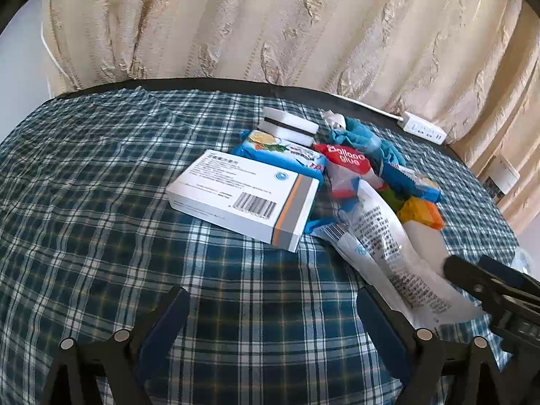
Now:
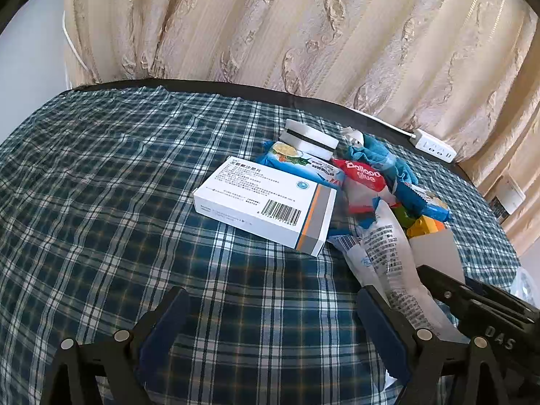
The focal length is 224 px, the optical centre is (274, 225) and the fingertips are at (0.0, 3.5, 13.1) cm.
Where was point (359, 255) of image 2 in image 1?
[352, 244]
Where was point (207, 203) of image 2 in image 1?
[180, 199]
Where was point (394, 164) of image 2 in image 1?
[380, 146]
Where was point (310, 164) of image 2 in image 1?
[288, 150]
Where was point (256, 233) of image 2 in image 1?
[229, 228]
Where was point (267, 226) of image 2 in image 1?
[239, 220]
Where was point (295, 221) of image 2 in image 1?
[269, 214]
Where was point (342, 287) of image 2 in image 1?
[327, 275]
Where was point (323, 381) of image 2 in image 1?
[308, 378]
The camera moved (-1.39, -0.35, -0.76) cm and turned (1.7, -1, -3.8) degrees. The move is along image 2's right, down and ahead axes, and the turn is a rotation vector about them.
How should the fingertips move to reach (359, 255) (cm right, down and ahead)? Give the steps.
Same point in image 1: (352, 244)
Lens distortion: too large to triangulate
Depth by eye ≈ 15.2 cm
Right of the camera ≈ 6.1 cm
Down from the camera ≈ 2.1 cm
From the fingertips = (right, down, depth) − fingertips = (6.1, 2.1, 15.2) − (0.0, 3.5, 13.1) = (6.1, -1.4, 2.1) cm
Would closing now pinch that exact spot? no
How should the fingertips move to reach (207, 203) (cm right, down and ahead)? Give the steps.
Same point in image 1: (180, 199)
Lens distortion: too large to triangulate
Depth by eye ≈ 15.8 cm
Right of the camera ≈ -4.9 cm
Down from the camera ≈ -1.6 cm
From the fingertips = (right, down, depth) − fingertips = (-4.9, -1.6, 15.8) − (0.0, 3.5, 13.1) = (-4.9, -5.1, 2.7) cm
Would closing now pinch that exact spot? no
